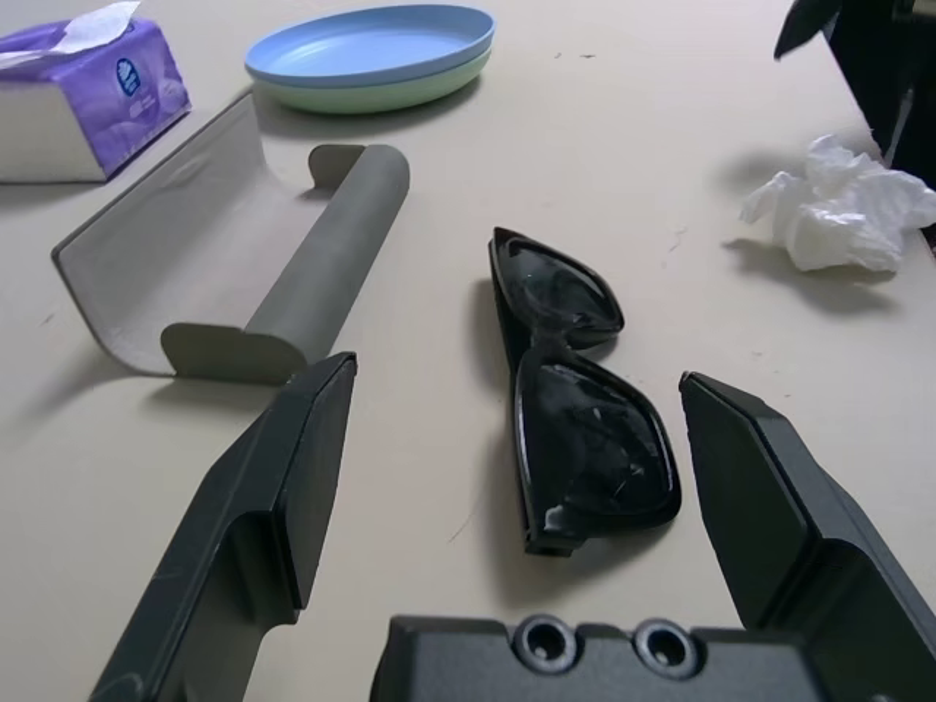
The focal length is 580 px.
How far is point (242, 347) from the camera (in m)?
0.200
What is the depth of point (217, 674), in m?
0.071
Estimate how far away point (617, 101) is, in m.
0.389
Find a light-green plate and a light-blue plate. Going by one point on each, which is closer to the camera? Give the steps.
Light-green plate: pixel (375, 98), depth: about 37.6 cm
Light-blue plate: pixel (398, 43), depth: about 46.4 cm
Comparison: 37.6 < 46.4
Closer to the camera: light-green plate
